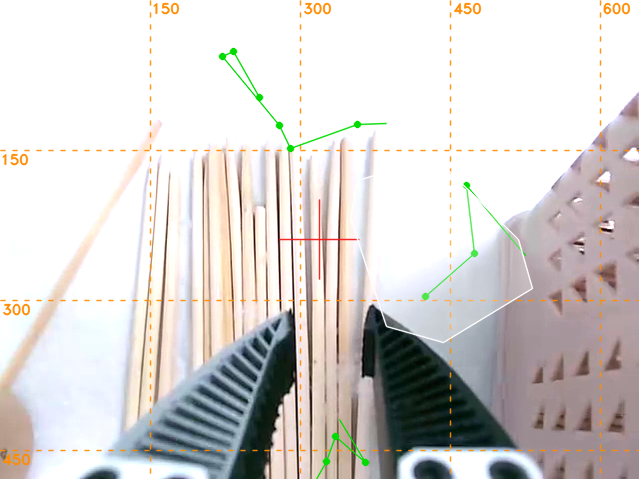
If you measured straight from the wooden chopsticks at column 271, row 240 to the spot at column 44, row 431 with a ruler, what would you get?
About 5.1 inches
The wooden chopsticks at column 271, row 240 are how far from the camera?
About 8.7 inches
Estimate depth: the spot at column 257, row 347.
About 4.8 inches
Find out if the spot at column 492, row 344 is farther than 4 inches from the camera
Yes
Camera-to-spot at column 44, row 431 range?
About 7.8 inches
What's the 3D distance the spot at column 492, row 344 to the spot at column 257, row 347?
About 5.3 inches
